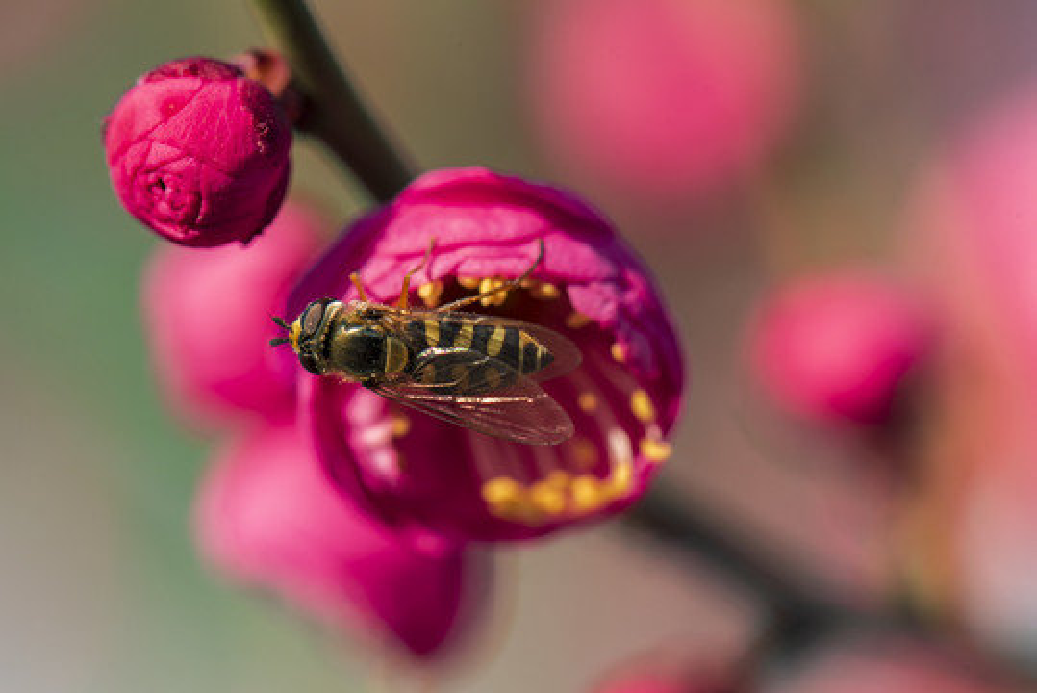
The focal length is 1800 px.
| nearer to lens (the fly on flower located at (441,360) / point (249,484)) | The fly on flower located at (441,360). |
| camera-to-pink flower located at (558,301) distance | 7.3 cm. |
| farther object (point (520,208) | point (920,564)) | Point (920,564). |
